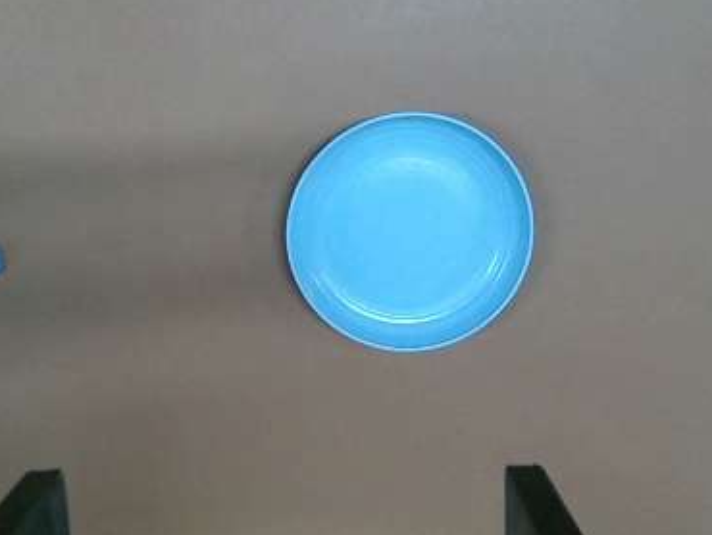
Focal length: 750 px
Q: How far back is the spot at (31, 466) relative to the spot at (426, 60), as seen by the camera?
A: 0.093 m
B: 0.171 m
C: 0.583 m
D: 0.316 m
A: A
Q: distance from the spot at (395, 235) to the spot at (31, 466)?
A: 0.666 m
B: 0.385 m
A: B
Q: Give me the range from the camera to the spot at (31, 422).
A: 0.658 m
B: 1.398 m
A: A
Q: How far off is the spot at (212, 278) from whoever took this picture?
A: 0.438 m
B: 0.625 m
A: B
Q: Along the viewing direction, how far away is the spot at (597, 172)?
A: 0.201 m
B: 0.609 m
C: 0.350 m
A: B
Q: What's the camera depth reading for the spot at (395, 235)?
A: 0.615 m
B: 1.260 m
A: A
Q: Camera distance of the spot at (185, 356)?
A: 1.012 m
B: 0.645 m
C: 0.411 m
A: B
